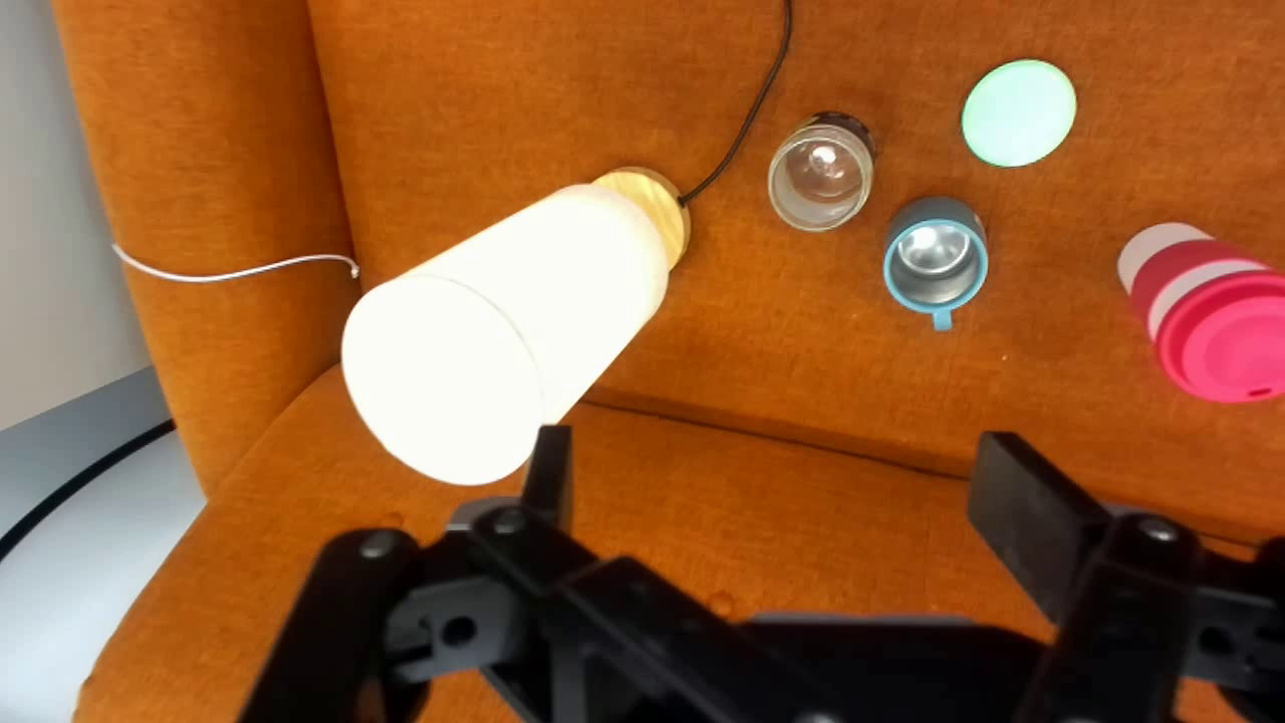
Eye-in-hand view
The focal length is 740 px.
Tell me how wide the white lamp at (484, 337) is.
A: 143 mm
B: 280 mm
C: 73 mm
A
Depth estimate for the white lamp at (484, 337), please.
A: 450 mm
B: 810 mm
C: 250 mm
A
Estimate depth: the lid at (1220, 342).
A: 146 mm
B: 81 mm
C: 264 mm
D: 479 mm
D
